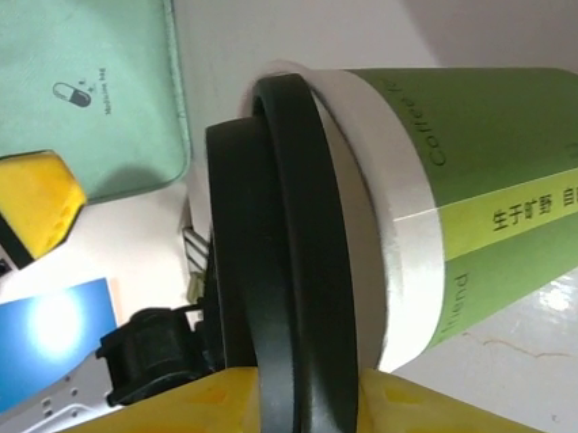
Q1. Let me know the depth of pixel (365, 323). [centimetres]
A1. approximately 10.3 centimetres

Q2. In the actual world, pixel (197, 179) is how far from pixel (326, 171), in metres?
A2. approximately 0.603 metres

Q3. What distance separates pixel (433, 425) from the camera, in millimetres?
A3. approximately 71 millimetres

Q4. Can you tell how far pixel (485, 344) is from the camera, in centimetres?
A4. approximately 24.7 centimetres

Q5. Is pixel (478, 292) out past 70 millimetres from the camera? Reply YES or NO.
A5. YES

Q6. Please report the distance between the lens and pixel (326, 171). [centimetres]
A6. approximately 9.1 centimetres

